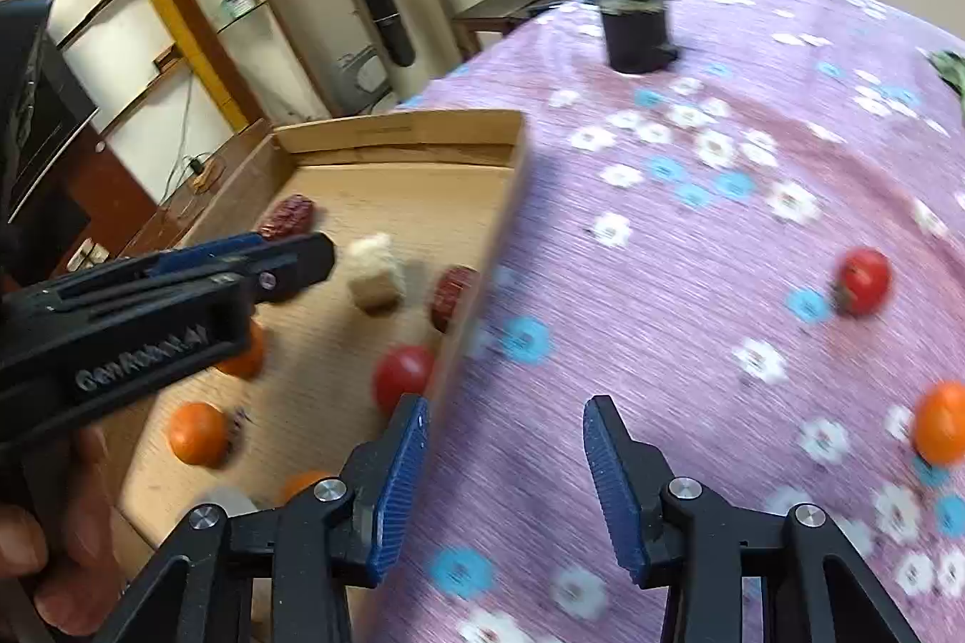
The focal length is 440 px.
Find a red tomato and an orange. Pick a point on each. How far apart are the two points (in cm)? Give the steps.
Red tomato: at (405, 369), depth: about 16.6 cm
Orange: at (195, 430), depth: about 16.6 cm
Offset in the image plane: about 11.6 cm
Depth offset = 16.6 - 16.6 = 0.0 cm
Distance = sqrt(offset in the image plane^2 + depth offset^2) = sqrt(11.6^2 + 0.0^2) = 11.6 cm
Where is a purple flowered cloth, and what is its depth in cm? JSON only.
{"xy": [696, 201], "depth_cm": 21.4}
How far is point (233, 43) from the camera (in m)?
1.405
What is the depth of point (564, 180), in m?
0.248
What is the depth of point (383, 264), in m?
0.196
